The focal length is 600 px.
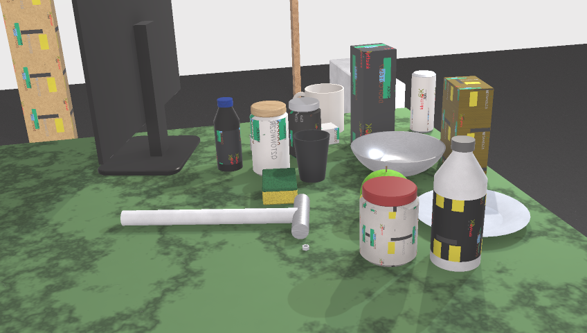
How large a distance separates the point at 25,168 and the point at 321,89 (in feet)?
2.213

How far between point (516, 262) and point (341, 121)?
2.069 feet

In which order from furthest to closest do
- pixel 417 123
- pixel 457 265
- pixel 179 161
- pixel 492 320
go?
pixel 417 123
pixel 179 161
pixel 457 265
pixel 492 320

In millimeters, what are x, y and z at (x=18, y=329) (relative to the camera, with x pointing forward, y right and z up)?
(731, -336, -198)

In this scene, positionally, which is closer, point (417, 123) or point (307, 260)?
point (307, 260)

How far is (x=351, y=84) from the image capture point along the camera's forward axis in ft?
4.135

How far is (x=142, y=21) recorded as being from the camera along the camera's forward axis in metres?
1.205

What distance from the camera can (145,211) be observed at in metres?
0.969

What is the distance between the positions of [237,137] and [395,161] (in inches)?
12.52

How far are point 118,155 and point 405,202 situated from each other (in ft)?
2.315

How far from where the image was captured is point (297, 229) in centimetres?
91.2

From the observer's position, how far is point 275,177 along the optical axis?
1.067 metres

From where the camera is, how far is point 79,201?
1.078m

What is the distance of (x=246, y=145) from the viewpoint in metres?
1.328

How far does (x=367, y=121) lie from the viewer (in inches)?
48.10

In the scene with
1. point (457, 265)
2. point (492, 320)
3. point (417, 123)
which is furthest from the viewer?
point (417, 123)

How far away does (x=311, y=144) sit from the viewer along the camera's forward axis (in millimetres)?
1081

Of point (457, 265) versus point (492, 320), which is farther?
point (457, 265)

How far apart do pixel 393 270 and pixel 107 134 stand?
54.2cm

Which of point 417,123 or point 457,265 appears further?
point 417,123

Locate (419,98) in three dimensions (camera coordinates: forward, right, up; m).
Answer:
(1.332, 0.279, 0.150)

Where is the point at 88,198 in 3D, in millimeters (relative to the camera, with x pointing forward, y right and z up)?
(1088, -373, -58)

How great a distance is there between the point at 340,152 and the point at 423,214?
1.142ft
